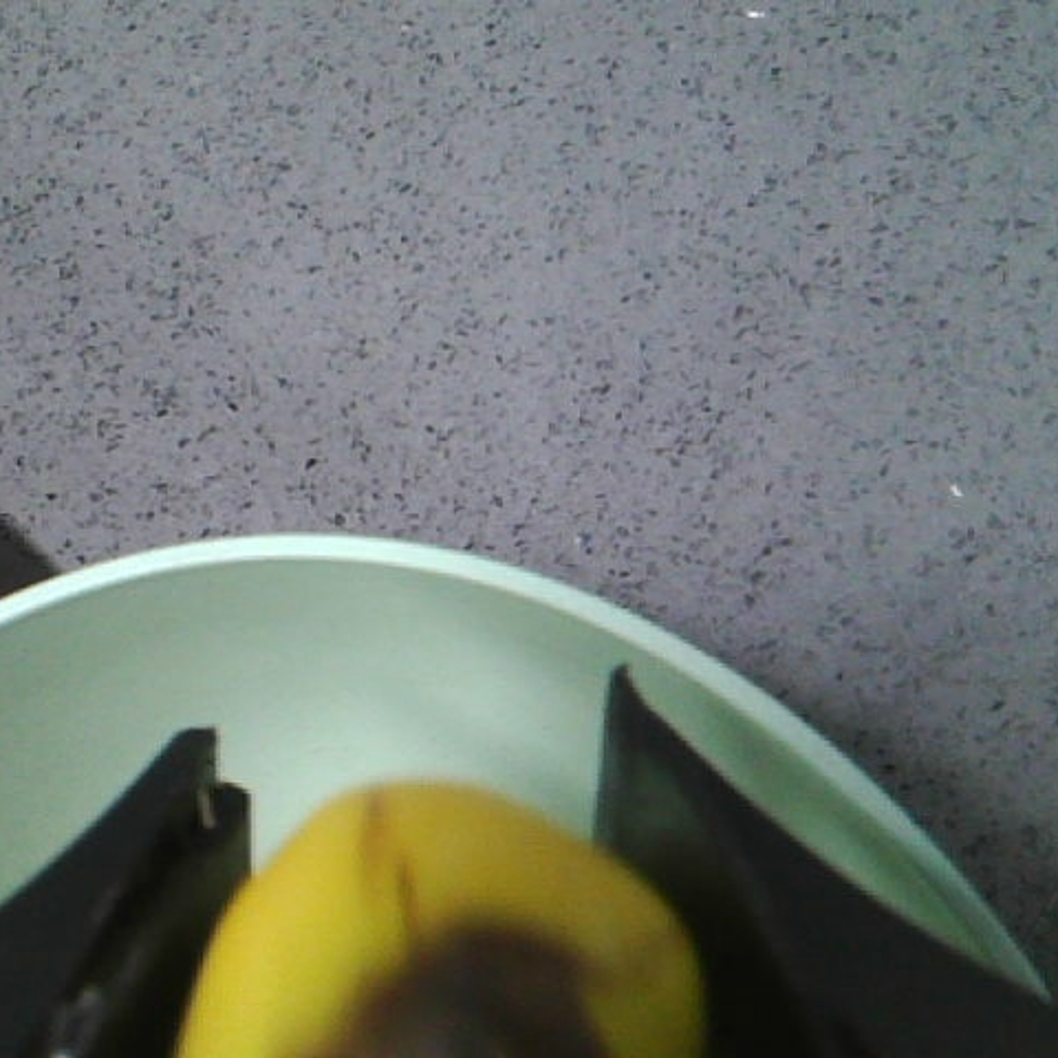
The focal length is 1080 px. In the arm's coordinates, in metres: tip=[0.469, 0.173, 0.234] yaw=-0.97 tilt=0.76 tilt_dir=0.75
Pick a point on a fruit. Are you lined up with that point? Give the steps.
Fruit: at (446, 929)
Where the gripper would land if it went straight down: (422, 801)
Error right in the image ~ 0.007 m
Error up in the image ~ -0.013 m
Image right, in the arm's axes = (cos(yaw), sin(yaw)) = (cos(-0.97), sin(-0.97)) = (0.565, -0.825)
Image up, in the arm's axes = (-sin(yaw), cos(yaw)) = (0.825, 0.565)
Move = error right * image right + error up * image up = 0.007 * (0.565, -0.825) + (-0.013) * (0.825, 0.565) = (-0.007, -0.013) m
New position = tip + move = (0.469, 0.173) + (-0.007, -0.013) = (0.462, 0.160) m
Distance to move = sqrt((-0.007)**2 + (-0.013)**2) = 0.015 m
Lined up (within 0.02 m)? 0.015 < 0.02, so yes
